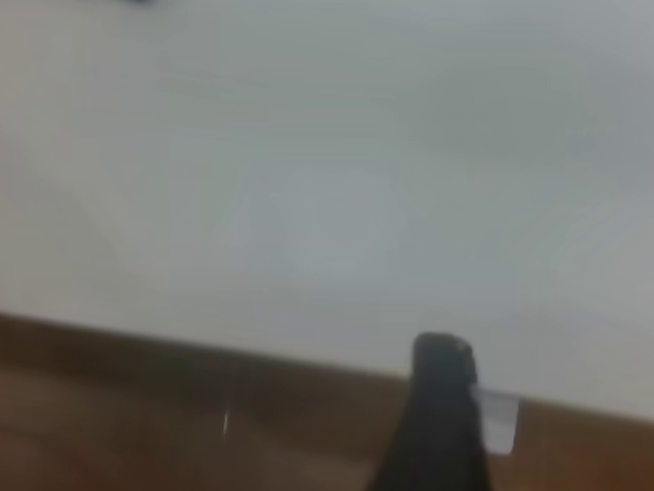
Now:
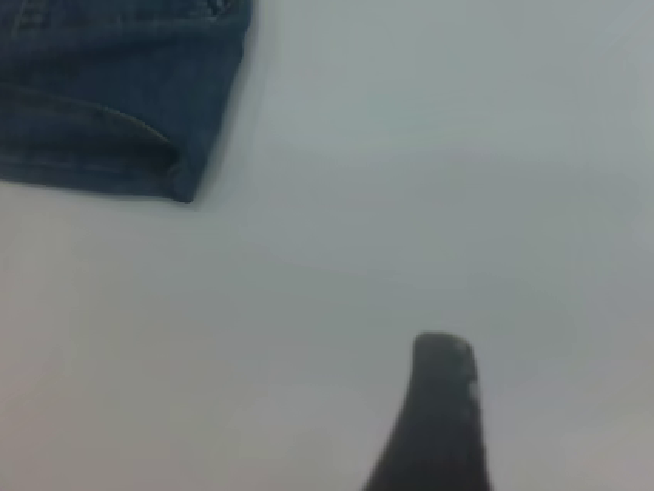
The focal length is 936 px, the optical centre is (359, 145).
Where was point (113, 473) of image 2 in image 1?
[71, 266]
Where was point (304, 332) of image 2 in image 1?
[261, 137]
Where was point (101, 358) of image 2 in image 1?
[55, 156]
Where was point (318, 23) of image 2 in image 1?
out of view
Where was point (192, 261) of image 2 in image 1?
[145, 60]
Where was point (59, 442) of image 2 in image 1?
[16, 236]
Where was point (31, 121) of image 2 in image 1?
out of view
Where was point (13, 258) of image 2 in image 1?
out of view
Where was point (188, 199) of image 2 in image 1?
out of view
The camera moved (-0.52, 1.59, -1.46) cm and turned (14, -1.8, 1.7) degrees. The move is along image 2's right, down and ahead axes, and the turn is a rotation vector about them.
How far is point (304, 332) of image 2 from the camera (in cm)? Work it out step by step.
Same point in image 1: (261, 137)
Lens distortion: small
Corrected for the turn = (261, 137) rotated by (-14, 1.8, -1.7) degrees = (292, 372)
Shift in y = 372 - 332 = 40 px
Pixels from centre = 372 - 145 = 227 px
Depth = (focal length * move down - pixels from centre * move ahead) / shift = (936 * 1.59 - 227 * (-1.46)) / 40 = (1488.24 - (-331.42)) / 40 = 1819.66 / 40 = 45.5 cm
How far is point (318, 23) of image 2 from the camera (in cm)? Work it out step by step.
Same point in image 1: out of view, so can't triangulate
Estimated depth: about 54.2 cm
